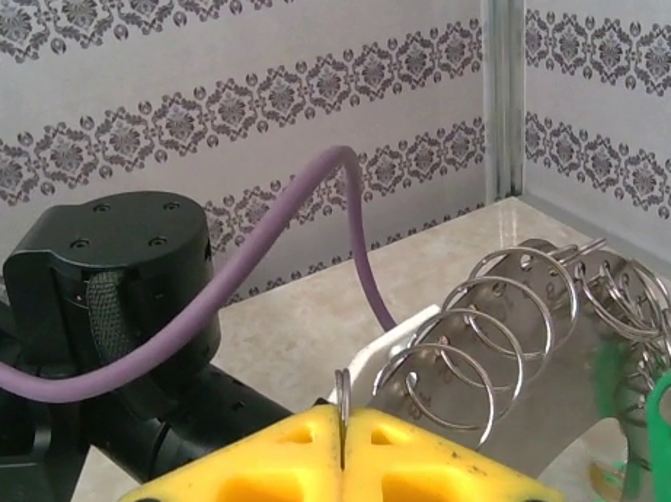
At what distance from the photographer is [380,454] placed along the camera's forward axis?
0.246 ft

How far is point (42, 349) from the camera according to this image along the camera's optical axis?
21.5 centimetres

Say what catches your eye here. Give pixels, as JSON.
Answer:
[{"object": "keyring", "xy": [520, 370]}]

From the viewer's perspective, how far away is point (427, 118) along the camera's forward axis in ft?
2.455

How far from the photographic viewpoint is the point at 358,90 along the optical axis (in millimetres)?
691

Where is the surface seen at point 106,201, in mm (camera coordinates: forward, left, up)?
(224, 89, 20)

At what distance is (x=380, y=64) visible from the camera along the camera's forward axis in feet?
2.254

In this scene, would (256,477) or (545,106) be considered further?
(545,106)

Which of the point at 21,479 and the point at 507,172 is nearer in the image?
the point at 21,479

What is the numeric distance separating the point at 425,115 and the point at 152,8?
1.184ft

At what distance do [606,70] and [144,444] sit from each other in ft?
1.991

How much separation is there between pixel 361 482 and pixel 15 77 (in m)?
0.593

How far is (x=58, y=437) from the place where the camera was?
0.228 meters

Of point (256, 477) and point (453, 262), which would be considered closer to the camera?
point (256, 477)

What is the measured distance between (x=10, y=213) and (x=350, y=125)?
390 mm

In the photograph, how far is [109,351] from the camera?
0.665 feet

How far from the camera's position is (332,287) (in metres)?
0.667

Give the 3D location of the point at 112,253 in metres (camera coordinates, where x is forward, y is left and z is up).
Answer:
(0.194, 0.075, -0.001)
